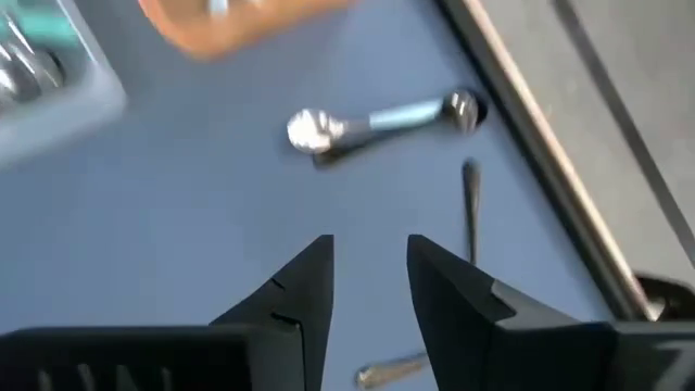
L/R offset from the jaws to the thin dark handle at <468, 206> = right 10.2 centimeters
gripper line to the silver spoon at <379, 117>, vertical (wrist cam) = up 1.2 centimeters
the thin dark handle at <468, 206> offset from fingertips along pointing direction = 20.6 centimeters
